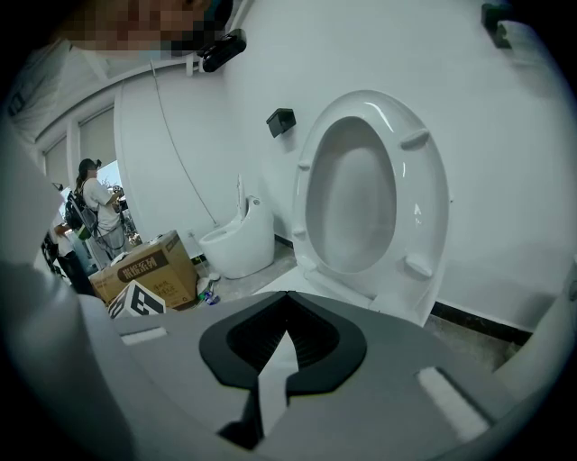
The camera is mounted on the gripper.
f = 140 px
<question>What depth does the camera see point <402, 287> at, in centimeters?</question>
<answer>18.1</answer>
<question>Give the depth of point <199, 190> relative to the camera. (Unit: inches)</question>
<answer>56.1</answer>
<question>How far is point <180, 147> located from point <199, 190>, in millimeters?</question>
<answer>585</answer>
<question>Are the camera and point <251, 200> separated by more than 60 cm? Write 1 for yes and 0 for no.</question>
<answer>1</answer>
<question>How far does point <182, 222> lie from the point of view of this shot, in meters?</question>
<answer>1.395</answer>
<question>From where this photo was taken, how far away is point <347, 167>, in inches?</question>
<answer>11.3</answer>
